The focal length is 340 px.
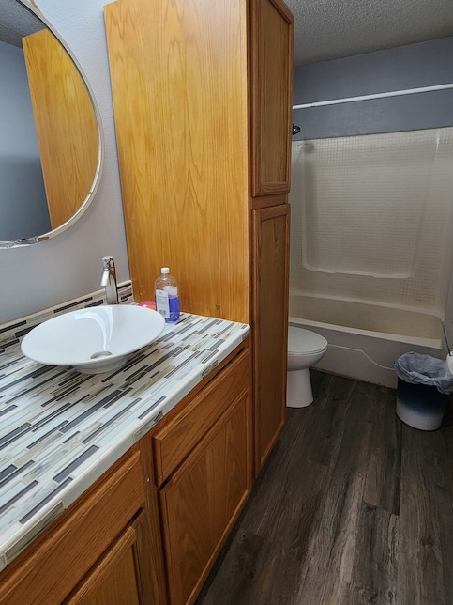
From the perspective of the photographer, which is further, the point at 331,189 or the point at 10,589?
the point at 331,189

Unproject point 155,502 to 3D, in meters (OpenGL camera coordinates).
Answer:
(-0.18, -0.50, -0.92)

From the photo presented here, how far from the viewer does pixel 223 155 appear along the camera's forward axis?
1142mm

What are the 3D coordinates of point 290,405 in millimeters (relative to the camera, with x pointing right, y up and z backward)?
(408, -641, -2251)

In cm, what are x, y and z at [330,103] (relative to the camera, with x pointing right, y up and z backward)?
(63, 121, -193)

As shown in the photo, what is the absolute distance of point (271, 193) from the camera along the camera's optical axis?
133cm

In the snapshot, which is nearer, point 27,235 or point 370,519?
point 27,235

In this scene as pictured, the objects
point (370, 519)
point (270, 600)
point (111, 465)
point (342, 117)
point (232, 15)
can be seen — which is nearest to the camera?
point (111, 465)

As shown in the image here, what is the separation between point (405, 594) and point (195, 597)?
0.74 m

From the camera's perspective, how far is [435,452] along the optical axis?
1881mm

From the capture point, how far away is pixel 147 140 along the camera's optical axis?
4.11 feet

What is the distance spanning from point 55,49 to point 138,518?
142 cm

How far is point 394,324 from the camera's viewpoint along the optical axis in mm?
2670

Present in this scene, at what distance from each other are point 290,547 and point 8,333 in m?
1.34

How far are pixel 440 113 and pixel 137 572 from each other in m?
2.83

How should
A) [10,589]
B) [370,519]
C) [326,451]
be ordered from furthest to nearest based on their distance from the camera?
1. [326,451]
2. [370,519]
3. [10,589]

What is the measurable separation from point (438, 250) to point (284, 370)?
4.92 feet

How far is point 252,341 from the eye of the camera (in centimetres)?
136

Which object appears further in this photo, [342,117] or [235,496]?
[342,117]

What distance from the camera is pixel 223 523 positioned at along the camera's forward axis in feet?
4.40

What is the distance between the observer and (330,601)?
130 cm

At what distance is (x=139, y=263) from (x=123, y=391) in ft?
2.33

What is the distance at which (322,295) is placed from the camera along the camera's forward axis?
2.85 m
